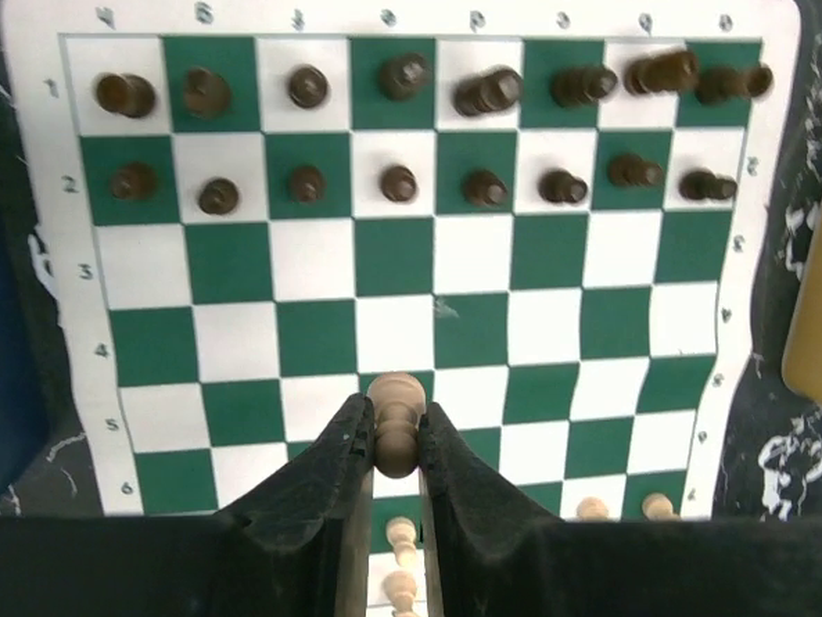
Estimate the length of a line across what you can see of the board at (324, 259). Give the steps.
Real size ≈ 33.2 cm
Opposite edges: (50, 259), (756, 259)
Size in the image = 756 - 50 = 706 px
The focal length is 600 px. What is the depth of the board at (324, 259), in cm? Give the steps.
Depth = focal length * real size / size in the image = 600 * 33.2 / 706 = 28.2 cm
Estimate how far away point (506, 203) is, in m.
0.273
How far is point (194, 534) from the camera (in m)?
0.034
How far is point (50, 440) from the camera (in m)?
0.285
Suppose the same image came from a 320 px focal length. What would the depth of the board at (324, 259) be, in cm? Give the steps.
Depth = focal length * real size / size in the image = 320 * 33.2 / 706 = 15.0 cm
